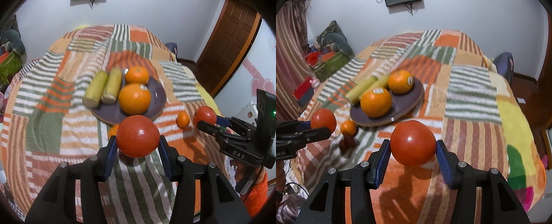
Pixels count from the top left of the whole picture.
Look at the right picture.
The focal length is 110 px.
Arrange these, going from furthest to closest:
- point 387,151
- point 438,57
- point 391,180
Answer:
point 438,57, point 391,180, point 387,151

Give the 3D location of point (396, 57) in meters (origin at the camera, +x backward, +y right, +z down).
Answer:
(-0.421, -0.071, -0.225)

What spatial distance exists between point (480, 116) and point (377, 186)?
21.6cm

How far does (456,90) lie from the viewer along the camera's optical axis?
244 mm

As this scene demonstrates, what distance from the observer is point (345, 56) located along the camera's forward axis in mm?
1325

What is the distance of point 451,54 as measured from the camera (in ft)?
1.317

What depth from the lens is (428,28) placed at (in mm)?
1047

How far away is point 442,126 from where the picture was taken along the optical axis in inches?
7.62

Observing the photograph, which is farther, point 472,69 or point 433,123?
point 472,69

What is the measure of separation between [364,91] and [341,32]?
1642mm

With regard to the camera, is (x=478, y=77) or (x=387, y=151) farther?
(x=478, y=77)

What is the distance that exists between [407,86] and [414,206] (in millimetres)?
237

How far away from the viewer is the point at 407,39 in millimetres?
535

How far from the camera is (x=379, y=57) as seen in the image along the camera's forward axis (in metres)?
0.488

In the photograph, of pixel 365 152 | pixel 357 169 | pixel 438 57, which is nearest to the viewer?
pixel 357 169

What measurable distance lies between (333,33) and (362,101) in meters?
1.696

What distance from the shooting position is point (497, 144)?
15.0 centimetres

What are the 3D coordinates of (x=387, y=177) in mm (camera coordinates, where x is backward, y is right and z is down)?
(-144, -39, 97)

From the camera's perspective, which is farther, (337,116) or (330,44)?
(330,44)

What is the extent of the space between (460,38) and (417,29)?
849 mm

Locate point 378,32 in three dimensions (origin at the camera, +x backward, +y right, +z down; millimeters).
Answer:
(-1138, -450, -1027)

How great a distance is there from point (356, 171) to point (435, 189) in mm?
114

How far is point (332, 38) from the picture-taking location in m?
1.013
